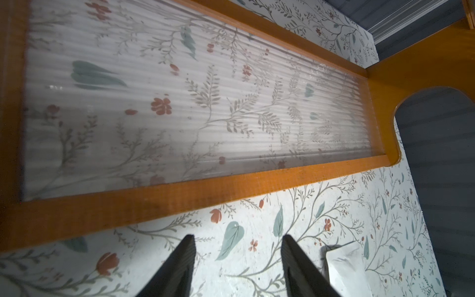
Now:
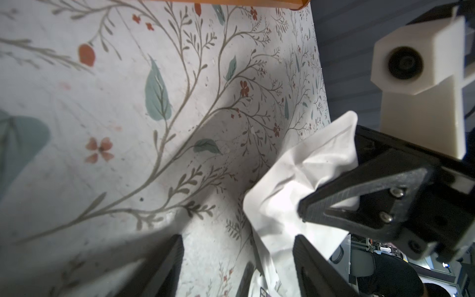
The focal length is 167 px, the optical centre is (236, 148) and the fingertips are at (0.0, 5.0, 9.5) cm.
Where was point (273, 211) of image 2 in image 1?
out of view
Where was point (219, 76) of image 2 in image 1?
[311, 215]
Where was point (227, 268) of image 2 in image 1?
out of view
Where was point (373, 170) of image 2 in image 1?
out of view
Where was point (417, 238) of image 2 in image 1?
out of view
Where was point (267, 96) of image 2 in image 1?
[346, 233]
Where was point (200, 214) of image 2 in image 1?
out of view
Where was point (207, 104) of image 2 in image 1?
[301, 232]
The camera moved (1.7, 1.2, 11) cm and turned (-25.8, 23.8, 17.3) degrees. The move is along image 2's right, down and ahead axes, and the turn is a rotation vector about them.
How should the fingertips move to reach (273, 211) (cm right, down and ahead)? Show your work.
Same point in image 1: out of view, so can't triangulate
Depth by eye ≈ 10.4 cm
Right of the camera ≈ 2.3 cm
Down from the camera ≈ 3.7 cm
Offset = (right, down, depth) - fingertips = (2.3, 3.7, 10.4) - (0.0, 5.0, 9.5) = (2.3, -1.3, 0.9) cm
If I closed now, would that point be between the fingertips? maybe
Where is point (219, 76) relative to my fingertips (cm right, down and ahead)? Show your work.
Same point in image 1: (311, 215)
Lens distortion: small, but non-square pixels can throw off triangulation
Depth by eye ≈ 13.4 cm
Right of the camera ≈ -1.4 cm
Down from the camera ≈ -5.4 cm
Offset = (right, down, depth) - fingertips = (-1.4, -5.4, 13.4) - (0.0, 5.0, 9.5) = (-1.4, -10.4, 3.9) cm
If I closed now, would that point be between the fingertips? no
